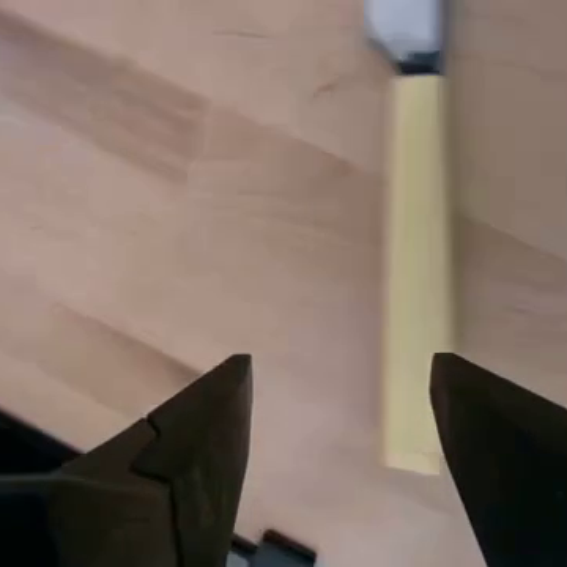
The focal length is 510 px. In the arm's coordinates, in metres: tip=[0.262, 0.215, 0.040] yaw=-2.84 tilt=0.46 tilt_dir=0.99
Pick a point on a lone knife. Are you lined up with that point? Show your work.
Lone knife: pixel (418, 270)
Spot straight below the gripper: (382, 273)
Offset right in the image: about 0.010 m
Offset up in the image: about 0.007 m
Image right, in the arm's axes = (cos(yaw), sin(yaw)) = (cos(-2.84), sin(-2.84)) = (-0.955, -0.297)
Image up, in the arm's axes = (-sin(yaw), cos(yaw)) = (0.297, -0.955)
Move = offset right * image right + offset up * image up = 0.010 * (-0.955, -0.297) + 0.007 * (0.297, -0.955) = (-0.007, -0.010) m
Goal = tip + move = (0.262, 0.215) + (-0.007, -0.010) = (0.255, 0.205) m
Distance to move = sqrt((-0.007)^2 + (-0.010)^2) = 0.012 m
Lined up (within 0.02 m)? 0.012 < 0.02, so yes
